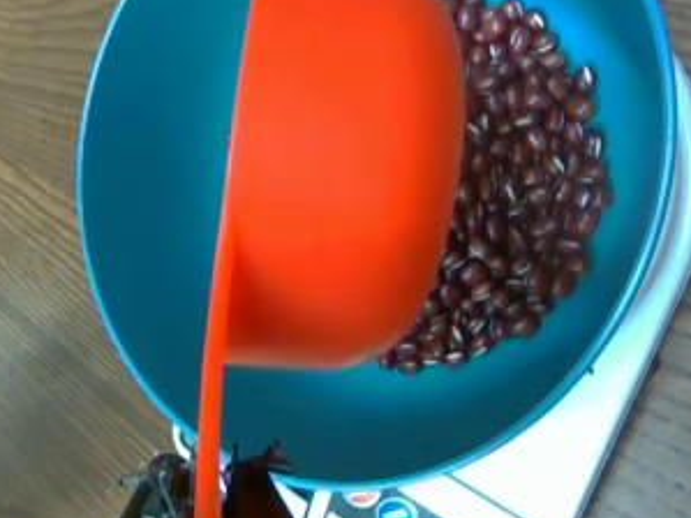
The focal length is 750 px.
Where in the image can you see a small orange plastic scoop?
(336,156)

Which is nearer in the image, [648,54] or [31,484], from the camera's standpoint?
[648,54]

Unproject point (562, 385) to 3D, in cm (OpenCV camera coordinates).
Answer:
(4.1, 2.4, 15.5)

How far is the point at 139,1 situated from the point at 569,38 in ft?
0.409

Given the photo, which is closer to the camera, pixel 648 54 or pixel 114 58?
pixel 648 54

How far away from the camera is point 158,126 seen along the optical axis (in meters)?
0.243

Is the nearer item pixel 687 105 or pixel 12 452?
pixel 687 105

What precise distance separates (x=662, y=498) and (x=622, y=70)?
0.129 meters

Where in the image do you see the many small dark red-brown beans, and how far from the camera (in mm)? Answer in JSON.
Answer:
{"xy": [523, 204], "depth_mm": 217}

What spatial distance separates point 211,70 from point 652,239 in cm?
15.6

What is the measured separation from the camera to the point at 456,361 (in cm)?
22.4

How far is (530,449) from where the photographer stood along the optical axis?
0.782ft

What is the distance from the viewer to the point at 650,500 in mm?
245

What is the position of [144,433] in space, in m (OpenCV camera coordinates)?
(-0.095, 0.082, 0.347)

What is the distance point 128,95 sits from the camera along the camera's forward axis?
232 mm

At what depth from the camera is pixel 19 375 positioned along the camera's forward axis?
39.4cm

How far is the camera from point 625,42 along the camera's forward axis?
18.5 cm

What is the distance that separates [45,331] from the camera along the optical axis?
1.265 feet

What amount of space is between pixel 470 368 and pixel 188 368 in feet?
0.268
